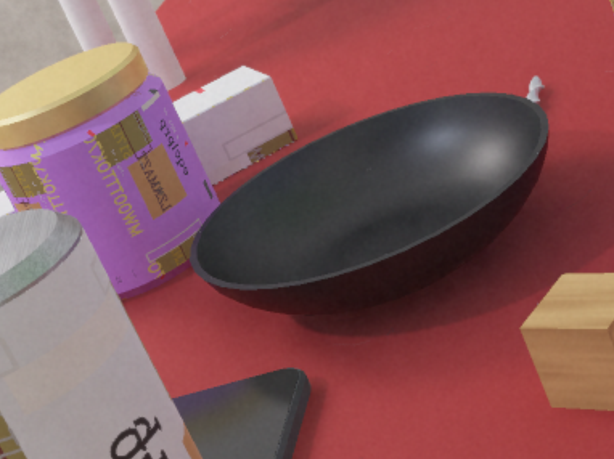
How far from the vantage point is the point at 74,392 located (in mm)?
307

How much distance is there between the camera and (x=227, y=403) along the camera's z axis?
0.482 m

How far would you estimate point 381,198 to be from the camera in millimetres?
594

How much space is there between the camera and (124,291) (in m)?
0.620

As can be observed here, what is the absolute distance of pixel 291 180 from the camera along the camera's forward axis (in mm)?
602

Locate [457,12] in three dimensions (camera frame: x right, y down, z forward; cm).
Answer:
(9.1, -13.2, 82.6)

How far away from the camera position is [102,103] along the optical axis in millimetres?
596

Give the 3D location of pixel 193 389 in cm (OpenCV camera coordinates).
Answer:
(-4.3, 6.1, 52.1)

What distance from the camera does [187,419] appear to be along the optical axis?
1.586 feet

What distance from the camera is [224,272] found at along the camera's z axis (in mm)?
550
